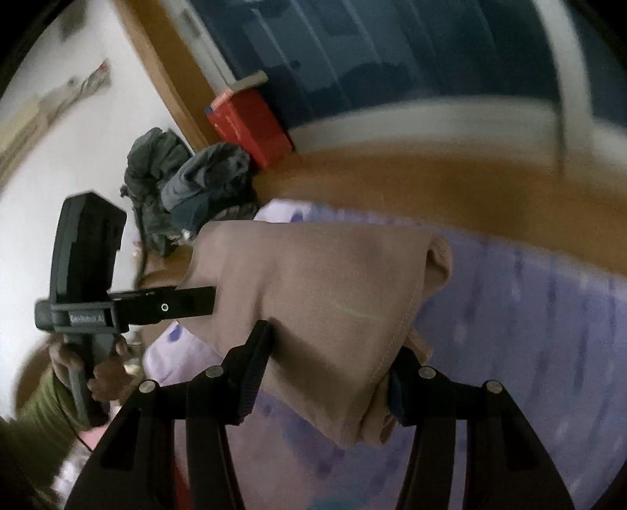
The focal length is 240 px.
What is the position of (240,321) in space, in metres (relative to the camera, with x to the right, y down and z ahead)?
(-0.047, 0.035, 0.140)

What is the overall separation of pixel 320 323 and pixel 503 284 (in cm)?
19.0

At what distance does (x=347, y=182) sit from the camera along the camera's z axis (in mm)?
319

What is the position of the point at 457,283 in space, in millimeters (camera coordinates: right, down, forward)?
(136, 18, 206)

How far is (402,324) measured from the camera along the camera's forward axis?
0.282 ft

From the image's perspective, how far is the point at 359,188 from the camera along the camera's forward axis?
0.312m

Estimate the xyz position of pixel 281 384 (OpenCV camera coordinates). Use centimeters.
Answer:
(-1.8, 6.2, 11.3)

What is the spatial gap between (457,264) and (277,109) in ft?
1.602

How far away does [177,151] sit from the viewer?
580mm

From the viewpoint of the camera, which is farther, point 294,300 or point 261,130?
point 261,130

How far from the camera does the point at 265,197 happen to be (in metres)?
0.503

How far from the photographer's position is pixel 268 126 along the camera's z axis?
0.460 metres

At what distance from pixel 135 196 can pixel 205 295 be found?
711 mm

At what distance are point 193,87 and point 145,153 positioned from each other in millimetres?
266

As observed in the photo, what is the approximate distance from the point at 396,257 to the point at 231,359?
0.255ft

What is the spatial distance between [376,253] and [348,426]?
0.075 m

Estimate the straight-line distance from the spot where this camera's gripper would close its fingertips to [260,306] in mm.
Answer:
35

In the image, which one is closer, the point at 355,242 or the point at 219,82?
the point at 355,242

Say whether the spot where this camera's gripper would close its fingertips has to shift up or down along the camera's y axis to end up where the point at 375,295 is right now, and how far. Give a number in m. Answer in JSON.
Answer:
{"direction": "up", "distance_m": 0.024}

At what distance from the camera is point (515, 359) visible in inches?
5.22

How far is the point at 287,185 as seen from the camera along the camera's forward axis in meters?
0.422

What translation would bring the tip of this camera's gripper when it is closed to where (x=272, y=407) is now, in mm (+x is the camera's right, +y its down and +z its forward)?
(-43, 97, 65)

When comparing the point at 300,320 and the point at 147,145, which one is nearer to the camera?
the point at 300,320

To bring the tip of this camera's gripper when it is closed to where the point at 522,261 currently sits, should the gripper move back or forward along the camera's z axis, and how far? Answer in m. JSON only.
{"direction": "forward", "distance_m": 0.050}

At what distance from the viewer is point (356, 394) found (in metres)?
0.085
